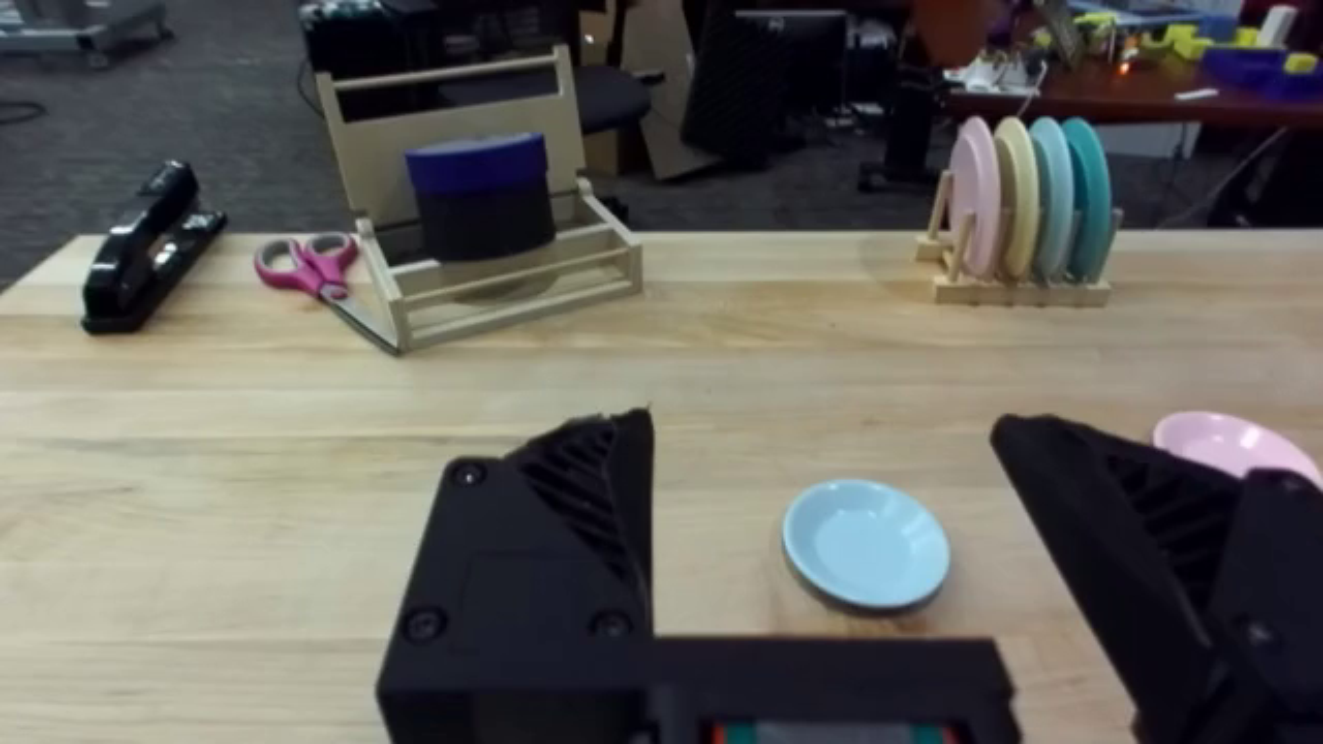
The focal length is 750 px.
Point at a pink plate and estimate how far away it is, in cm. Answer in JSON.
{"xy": [976, 189], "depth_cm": 52.4}
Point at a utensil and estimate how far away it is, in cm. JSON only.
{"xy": [319, 257], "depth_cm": 60.9}
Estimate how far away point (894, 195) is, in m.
2.894
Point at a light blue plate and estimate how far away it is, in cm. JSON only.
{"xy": [865, 544], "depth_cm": 37.3}
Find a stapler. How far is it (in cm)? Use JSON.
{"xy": [162, 230], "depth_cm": 59.4}
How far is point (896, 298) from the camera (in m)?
0.570
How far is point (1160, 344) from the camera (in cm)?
52.1
